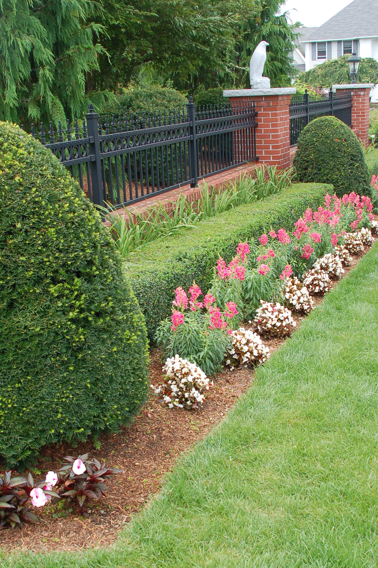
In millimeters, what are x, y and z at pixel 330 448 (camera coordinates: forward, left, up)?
(3220, -775, -901)

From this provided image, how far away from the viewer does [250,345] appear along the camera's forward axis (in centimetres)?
448

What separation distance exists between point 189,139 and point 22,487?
17.9 feet

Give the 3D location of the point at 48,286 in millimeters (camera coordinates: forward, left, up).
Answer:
(2874, 661, -16)

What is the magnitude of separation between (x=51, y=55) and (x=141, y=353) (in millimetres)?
5546

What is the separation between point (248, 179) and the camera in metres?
8.30

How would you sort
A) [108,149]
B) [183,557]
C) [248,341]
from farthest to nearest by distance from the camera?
[108,149] > [248,341] > [183,557]

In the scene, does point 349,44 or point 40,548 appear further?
point 349,44

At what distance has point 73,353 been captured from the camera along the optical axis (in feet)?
9.69

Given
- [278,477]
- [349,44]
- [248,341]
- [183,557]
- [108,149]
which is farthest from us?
[349,44]

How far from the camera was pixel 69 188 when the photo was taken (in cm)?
303

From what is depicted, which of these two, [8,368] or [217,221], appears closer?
[8,368]

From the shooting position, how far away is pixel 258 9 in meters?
14.1

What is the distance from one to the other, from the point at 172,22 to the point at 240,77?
8.13m

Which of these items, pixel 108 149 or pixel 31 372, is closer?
pixel 31 372

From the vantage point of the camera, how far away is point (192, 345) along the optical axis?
14.2 ft

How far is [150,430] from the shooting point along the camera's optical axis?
357 cm

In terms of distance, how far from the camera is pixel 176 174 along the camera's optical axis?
735 centimetres

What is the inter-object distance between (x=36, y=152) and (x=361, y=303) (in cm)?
360

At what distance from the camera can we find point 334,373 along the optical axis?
4163 mm

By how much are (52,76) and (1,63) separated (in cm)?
74

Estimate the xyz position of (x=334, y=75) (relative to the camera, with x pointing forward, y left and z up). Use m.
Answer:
(35.00, -8.30, 11.78)

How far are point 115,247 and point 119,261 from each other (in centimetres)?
8
